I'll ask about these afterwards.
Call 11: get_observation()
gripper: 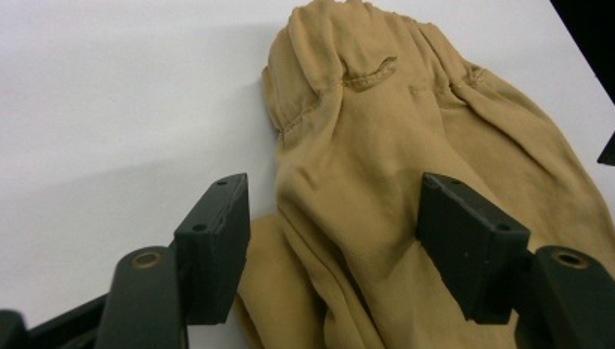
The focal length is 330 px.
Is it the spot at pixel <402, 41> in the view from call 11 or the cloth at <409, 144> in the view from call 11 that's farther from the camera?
spot at pixel <402, 41> in the view from call 11
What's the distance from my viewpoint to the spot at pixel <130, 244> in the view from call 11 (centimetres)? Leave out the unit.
11.5
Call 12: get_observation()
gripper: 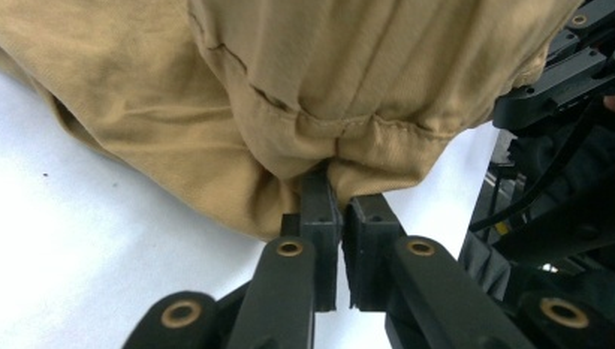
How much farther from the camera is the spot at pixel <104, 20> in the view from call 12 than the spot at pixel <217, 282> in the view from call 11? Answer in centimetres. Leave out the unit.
5.8
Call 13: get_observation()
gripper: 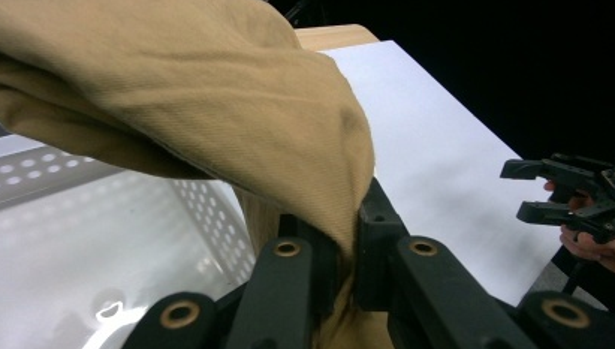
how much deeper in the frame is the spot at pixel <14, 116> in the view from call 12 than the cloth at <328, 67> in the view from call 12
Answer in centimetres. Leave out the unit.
4.9
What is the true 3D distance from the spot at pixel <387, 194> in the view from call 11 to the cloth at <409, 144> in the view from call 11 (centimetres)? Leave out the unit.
1.7
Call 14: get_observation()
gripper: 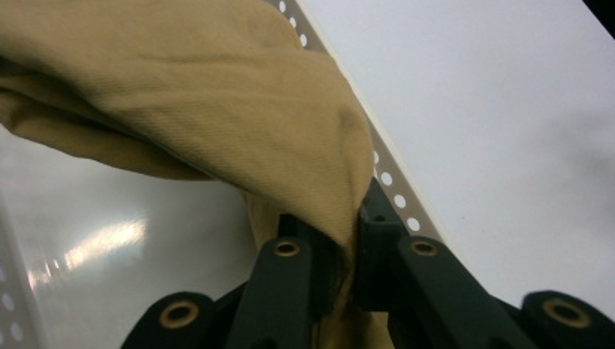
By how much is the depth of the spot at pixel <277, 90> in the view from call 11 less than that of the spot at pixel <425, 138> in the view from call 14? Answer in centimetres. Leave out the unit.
18.5
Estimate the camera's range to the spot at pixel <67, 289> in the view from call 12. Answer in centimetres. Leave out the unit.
10.5
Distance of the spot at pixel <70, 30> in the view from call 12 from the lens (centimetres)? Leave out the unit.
11.5
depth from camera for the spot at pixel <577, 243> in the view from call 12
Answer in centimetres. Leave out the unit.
37.2
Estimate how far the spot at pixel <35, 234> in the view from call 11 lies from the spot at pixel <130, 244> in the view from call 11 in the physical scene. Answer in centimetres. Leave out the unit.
2.8
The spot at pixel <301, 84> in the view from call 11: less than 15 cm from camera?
yes
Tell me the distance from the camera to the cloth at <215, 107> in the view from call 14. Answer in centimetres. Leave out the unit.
7.5
